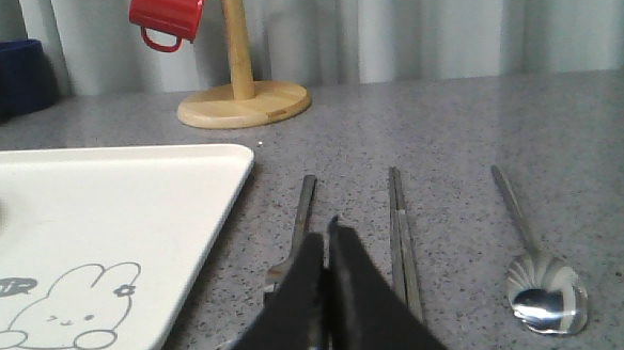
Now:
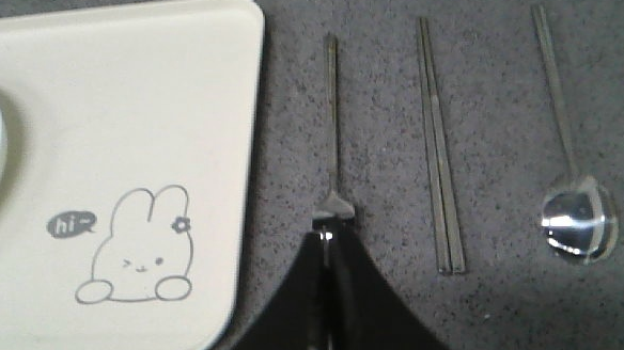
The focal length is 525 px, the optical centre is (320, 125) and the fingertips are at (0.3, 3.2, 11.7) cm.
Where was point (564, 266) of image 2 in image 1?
[535, 337]
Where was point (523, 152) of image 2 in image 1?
[487, 252]
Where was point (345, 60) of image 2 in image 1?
[322, 190]
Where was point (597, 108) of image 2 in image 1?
[557, 226]
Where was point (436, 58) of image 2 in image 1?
[405, 191]
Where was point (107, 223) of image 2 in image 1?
[47, 287]
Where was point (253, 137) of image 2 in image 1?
[220, 231]
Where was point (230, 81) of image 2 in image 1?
[210, 197]
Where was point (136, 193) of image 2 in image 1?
[87, 267]
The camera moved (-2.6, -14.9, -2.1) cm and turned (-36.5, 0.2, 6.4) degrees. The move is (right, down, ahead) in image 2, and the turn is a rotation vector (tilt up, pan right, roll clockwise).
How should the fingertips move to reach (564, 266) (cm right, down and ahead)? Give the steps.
Match in image 1: (535, 337)
Lens distortion: small
Without the rotation = (535, 337) rotated by (36.5, -0.2, -6.4) degrees = (529, -35)
Disparity in y = -35 − 266 = -301 px
Pixels from centre = -35 − 125 = -160 px
Depth = (focal length × move down − pixels from centre × move ahead) / disparity = (525 × (-14.9) − (-160) × (-2.1)) / (-301) = (-7822.5 − 336) / (-301) = -8158.5 / (-301) = 27.1 cm
Right of the camera = (x − centre x) × depth / focal length = (564 − 320) × 27.1 / 525 = 12.6 cm
Down from the camera = (y − centre y) × depth / focal length = (266 − 125) × 27.1 / 525 = 7.3 cm
From the fingertips = (right, down, depth) − fingertips = (12.6, 7.3, 27.1) − (0.3, 3.2, 11.7) = (12.3, 4.1, 15.4) cm
Between the fingers? no
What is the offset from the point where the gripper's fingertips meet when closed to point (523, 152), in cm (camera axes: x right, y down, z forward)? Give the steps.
Match in image 1: (487, 252)
Lens distortion: small
Without the rotation = (487, 252) rotated by (36.5, -0.2, -6.4) degrees = (490, -118)
Disparity in y = -118 − 152 = -270 px
Pixels from centre = -118 − 125 = -243 px
Depth = (focal length × move down − pixels from centre × move ahead) / disparity = (525 × (-14.9) − (-243) × (-2.1)) / (-270) = (-7822.5 − 510.3) / (-270) = -8332.8 / (-270) = 30.9 cm
Right of the camera = (x − centre x) × depth / focal length = (523 − 320) × 30.9 / 525 = 11.9 cm
Down from the camera = (y − centre y) × depth / focal length = (152 − 125) × 30.9 / 525 = 1.6 cm
From the fingertips = (right, down, depth) − fingertips = (11.9, 1.6, 30.9) − (0.3, 3.2, 11.7) = (11.6, -1.6, 19.2) cm
Between the fingers? no
